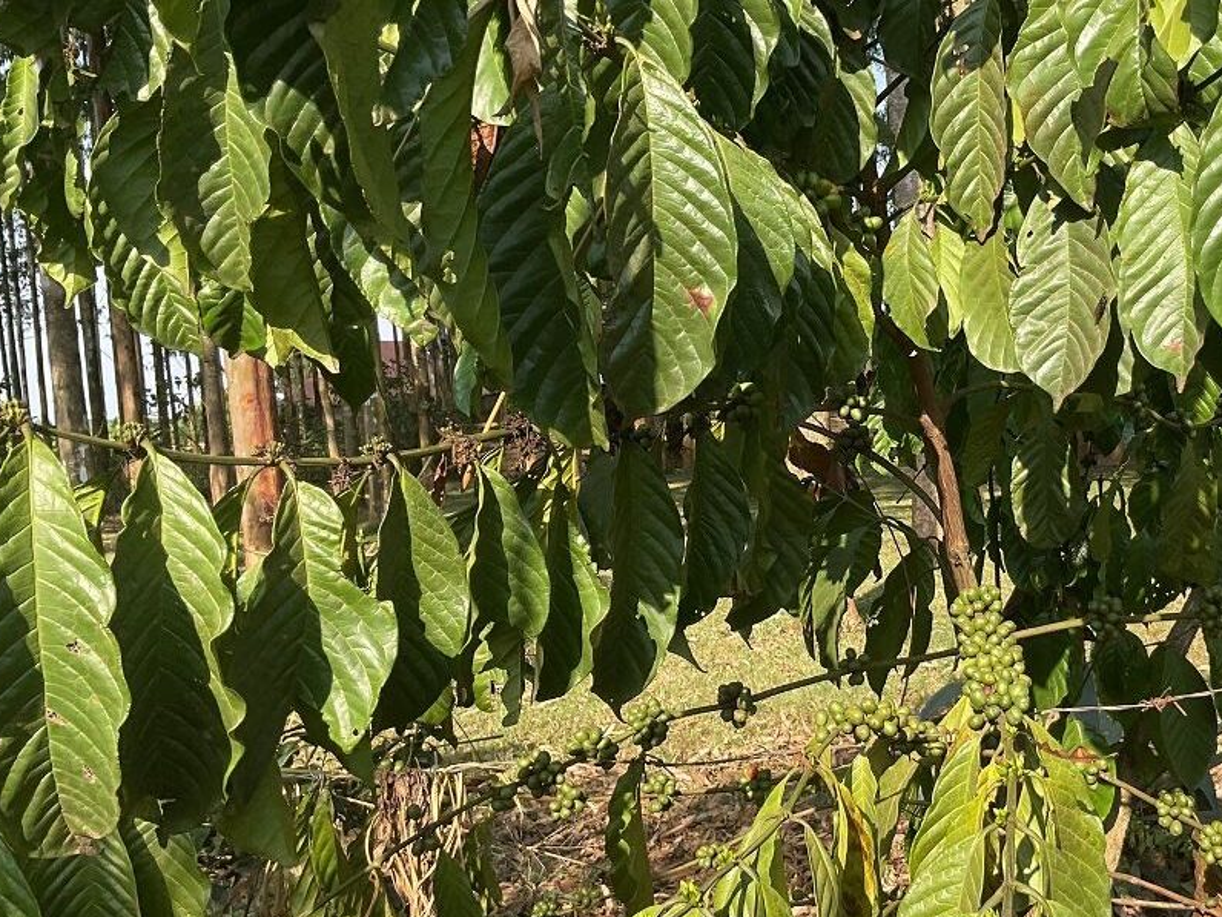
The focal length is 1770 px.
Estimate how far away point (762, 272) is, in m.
0.991
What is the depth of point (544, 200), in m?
0.925
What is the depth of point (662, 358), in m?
0.924
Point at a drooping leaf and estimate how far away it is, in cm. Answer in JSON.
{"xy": [172, 644], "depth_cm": 94.6}
